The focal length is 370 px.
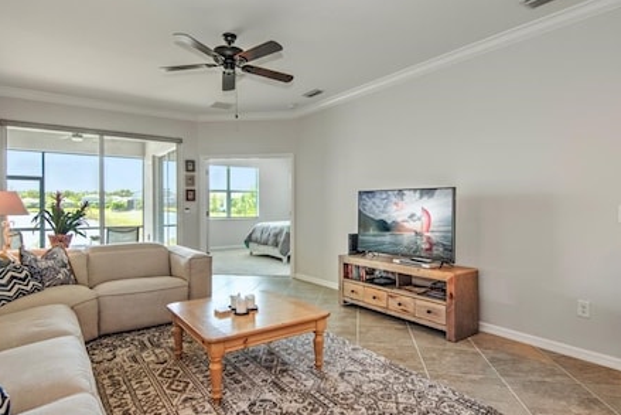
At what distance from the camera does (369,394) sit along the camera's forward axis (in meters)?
2.35

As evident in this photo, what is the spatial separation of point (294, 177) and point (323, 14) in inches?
126

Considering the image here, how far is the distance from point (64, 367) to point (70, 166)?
4045mm

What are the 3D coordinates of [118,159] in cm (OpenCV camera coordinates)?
(-285, -71, 528)

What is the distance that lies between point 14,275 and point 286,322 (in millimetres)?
2244

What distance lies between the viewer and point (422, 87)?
13.0 feet

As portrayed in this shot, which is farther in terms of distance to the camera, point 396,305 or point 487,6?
point 396,305

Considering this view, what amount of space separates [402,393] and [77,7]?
347 cm

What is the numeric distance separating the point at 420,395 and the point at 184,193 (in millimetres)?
4545

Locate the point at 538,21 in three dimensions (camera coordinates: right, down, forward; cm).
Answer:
(180, -148, 298)

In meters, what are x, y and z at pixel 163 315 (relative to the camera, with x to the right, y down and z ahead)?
(-1.42, 1.02, 3.49)

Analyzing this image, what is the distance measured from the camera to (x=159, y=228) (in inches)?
225

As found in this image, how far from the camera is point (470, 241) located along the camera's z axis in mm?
3588

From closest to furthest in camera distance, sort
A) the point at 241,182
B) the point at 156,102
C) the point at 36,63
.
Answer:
the point at 36,63 < the point at 156,102 < the point at 241,182

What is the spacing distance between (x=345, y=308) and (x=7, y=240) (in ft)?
12.3

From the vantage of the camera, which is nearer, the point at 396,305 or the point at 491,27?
the point at 491,27

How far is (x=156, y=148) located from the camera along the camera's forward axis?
5758 mm

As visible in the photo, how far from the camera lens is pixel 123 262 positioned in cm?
368

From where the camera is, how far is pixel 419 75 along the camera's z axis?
13.0ft

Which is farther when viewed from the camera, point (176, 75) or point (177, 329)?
point (176, 75)

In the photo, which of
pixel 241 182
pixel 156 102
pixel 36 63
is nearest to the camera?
pixel 36 63

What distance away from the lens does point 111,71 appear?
3829mm

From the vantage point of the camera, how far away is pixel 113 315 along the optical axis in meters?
3.23
